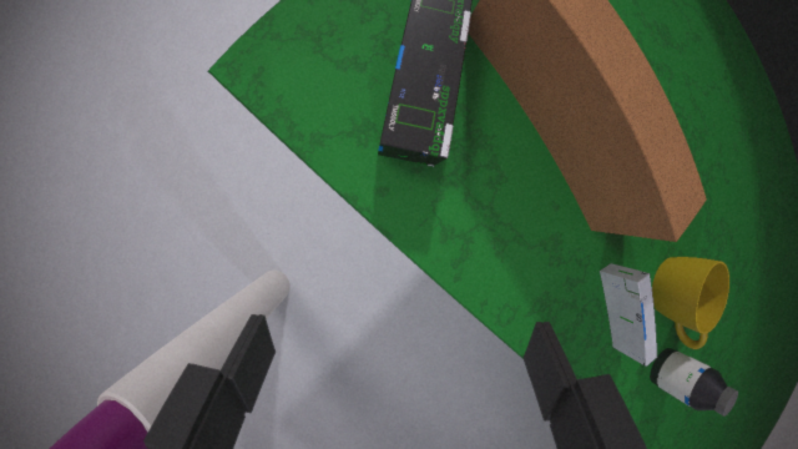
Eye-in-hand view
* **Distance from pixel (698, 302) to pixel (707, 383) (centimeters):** 9.4
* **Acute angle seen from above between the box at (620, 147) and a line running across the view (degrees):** 55
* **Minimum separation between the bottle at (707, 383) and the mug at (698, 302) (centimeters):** 1.6
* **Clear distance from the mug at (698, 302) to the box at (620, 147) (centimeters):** 9.4
